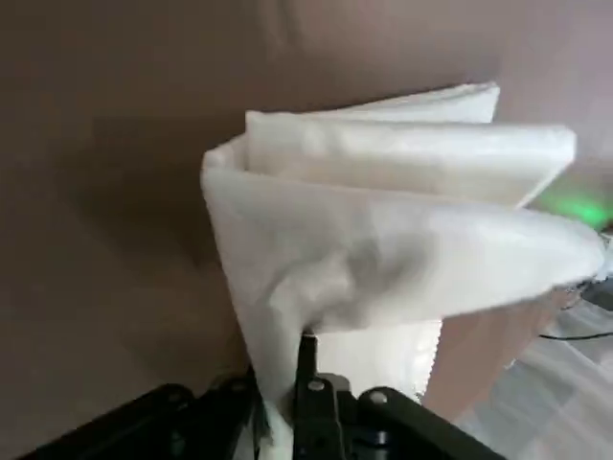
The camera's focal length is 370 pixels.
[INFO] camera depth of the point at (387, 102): 17.5cm
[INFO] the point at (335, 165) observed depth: 14.5cm
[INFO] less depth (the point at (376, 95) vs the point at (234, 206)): The point at (234, 206)
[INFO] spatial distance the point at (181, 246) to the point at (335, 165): 7.0cm
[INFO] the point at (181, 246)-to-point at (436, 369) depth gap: 23.2cm
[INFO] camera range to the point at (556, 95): 28.3cm
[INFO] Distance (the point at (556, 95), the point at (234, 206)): 28.7cm
